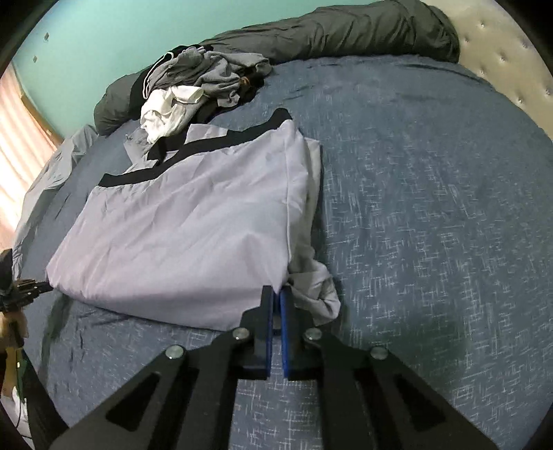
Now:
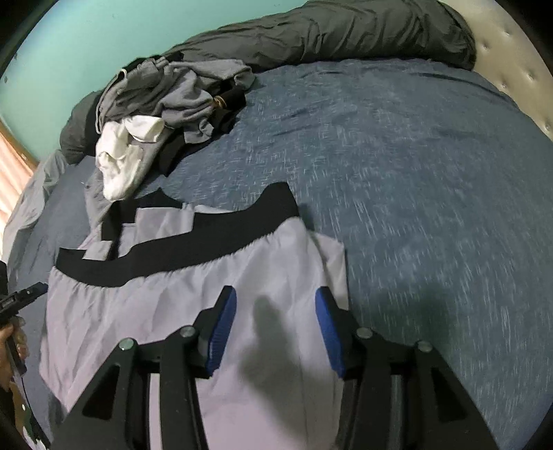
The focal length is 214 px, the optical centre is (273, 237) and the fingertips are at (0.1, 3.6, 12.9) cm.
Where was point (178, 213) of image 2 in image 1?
[217, 128]
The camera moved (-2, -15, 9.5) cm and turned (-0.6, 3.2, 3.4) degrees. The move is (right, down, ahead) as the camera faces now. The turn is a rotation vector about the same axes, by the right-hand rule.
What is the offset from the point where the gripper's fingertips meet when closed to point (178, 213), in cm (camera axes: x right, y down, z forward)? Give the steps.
Same point in image 1: (217, 128)
Lens distortion: too large to triangulate
Depth ~ 21.5 cm
Right of the camera ~ -10.3 cm
Down from the camera ~ -2.6 cm
Offset = (right, down, depth) - fingertips = (-10.3, -2.6, 21.5) - (0.1, 3.6, 12.9) = (-10.4, -6.2, 8.6) cm
If I closed now, would that point be between the fingertips? no
